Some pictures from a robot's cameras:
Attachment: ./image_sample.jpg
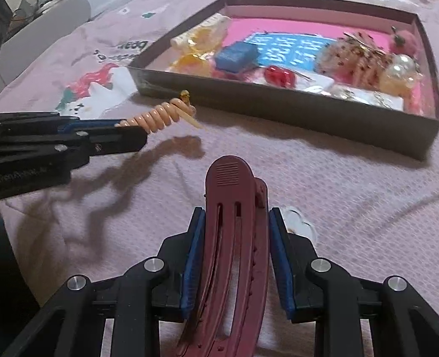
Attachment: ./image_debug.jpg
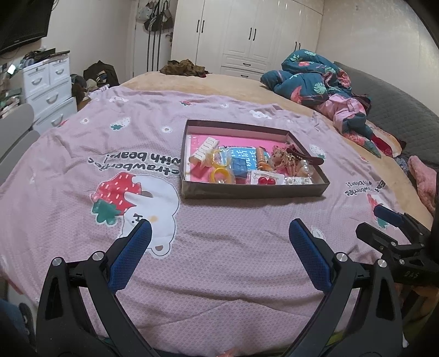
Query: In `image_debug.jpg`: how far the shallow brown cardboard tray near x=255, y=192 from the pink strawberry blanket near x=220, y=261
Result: roughly 0.131m
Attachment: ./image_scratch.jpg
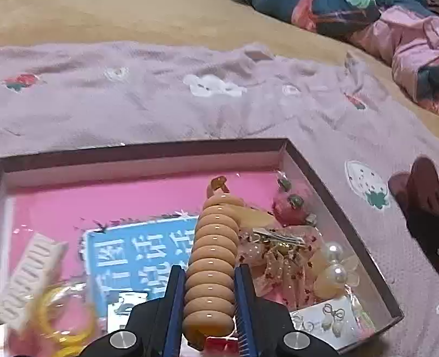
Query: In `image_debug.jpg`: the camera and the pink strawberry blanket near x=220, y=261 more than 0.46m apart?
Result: no
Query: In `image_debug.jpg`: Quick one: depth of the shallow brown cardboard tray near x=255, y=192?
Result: roughly 0.278m
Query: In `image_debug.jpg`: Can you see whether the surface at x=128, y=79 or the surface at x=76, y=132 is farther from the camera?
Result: the surface at x=128, y=79
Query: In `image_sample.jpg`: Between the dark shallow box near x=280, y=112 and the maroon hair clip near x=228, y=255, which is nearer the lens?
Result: the maroon hair clip
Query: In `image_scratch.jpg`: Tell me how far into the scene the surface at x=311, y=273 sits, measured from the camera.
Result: roughly 0.253m
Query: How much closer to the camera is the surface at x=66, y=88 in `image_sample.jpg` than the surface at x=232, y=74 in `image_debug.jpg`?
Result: 2.000m
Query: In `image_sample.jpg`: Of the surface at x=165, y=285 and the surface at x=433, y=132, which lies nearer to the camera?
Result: the surface at x=165, y=285
